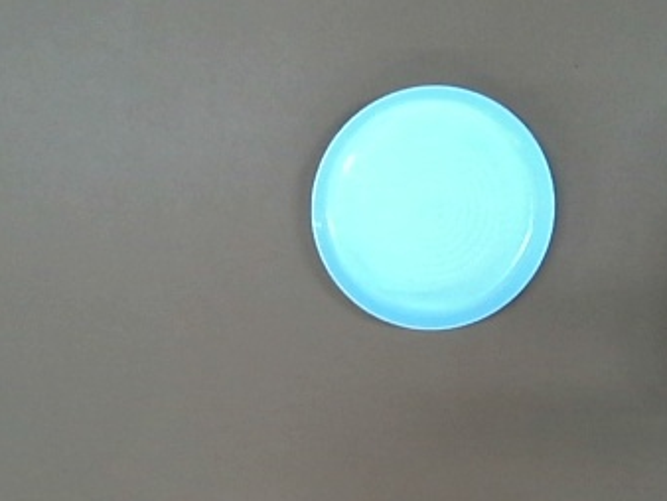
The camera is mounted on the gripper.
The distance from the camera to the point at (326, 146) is 61.0 centimetres.
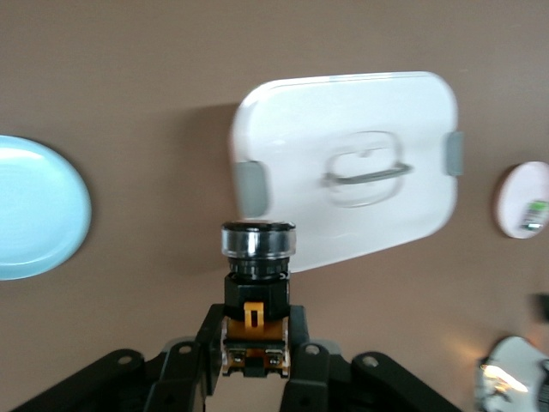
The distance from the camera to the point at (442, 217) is 51.0 centimetres.
